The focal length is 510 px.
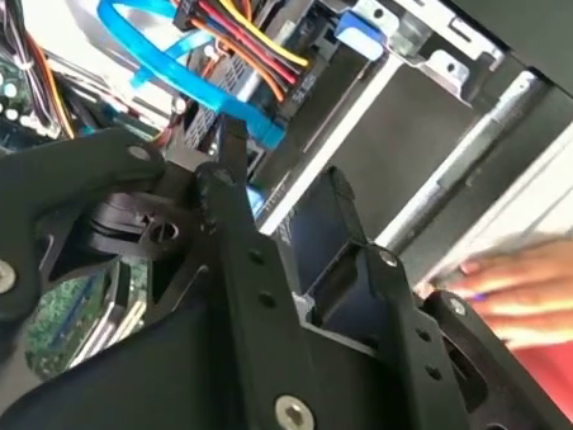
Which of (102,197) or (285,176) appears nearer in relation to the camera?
(102,197)

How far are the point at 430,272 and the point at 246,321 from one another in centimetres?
16.0

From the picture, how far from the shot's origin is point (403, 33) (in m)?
0.18

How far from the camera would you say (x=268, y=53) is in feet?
0.57

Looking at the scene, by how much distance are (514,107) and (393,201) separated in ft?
0.22

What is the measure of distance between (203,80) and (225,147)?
0.153ft

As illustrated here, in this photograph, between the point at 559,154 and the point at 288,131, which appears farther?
the point at 559,154

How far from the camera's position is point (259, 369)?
0.07 m

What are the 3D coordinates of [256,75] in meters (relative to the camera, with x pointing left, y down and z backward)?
(0.011, -0.052, -0.186)

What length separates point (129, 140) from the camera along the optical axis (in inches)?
4.28

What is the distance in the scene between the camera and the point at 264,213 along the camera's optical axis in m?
0.21

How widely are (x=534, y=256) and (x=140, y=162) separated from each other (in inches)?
16.84

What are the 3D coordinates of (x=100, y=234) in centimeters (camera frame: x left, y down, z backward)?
(3.8, 0.4, -10.0)

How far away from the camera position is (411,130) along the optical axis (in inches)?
9.98

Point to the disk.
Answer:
(297, 245)

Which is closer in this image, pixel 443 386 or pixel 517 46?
pixel 443 386

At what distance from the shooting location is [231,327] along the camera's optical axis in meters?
0.07

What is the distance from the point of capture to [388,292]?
10.6cm
